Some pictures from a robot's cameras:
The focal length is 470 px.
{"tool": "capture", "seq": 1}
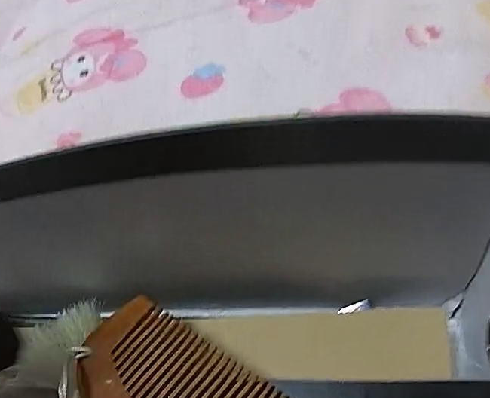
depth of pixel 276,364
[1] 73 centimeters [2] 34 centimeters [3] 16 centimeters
[3]
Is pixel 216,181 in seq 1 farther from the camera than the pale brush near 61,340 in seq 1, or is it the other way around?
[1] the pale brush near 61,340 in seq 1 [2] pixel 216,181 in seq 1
[1]
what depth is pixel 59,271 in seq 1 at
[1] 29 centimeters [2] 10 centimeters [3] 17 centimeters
[3]
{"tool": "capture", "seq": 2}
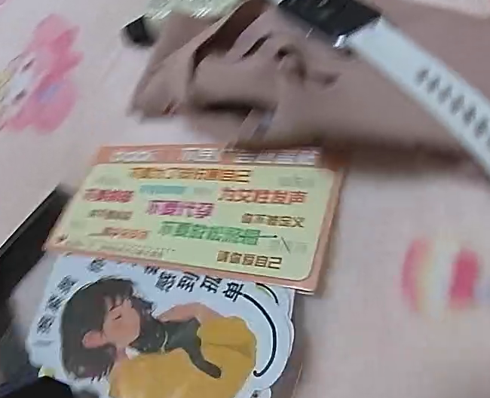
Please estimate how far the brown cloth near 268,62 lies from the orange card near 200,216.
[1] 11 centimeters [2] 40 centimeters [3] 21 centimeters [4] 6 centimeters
[4]
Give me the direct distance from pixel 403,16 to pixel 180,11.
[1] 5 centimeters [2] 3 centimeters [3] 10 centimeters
[3]
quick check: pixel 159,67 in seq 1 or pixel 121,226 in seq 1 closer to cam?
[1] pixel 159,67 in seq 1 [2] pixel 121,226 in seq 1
[2]
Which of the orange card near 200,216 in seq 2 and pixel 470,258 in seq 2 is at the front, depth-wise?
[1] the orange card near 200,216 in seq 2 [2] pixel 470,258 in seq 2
[2]
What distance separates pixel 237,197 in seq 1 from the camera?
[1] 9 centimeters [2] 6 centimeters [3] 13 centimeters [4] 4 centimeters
[3]
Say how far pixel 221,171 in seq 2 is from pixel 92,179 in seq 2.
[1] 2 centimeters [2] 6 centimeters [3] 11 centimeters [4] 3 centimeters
[2]
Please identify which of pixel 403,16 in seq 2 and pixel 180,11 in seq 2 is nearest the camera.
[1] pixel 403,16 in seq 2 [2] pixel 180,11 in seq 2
[1]
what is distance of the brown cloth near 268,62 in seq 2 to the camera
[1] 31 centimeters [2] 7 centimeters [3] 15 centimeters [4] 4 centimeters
[3]
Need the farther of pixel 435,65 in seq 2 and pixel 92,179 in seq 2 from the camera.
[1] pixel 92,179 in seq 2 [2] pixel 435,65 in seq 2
[1]
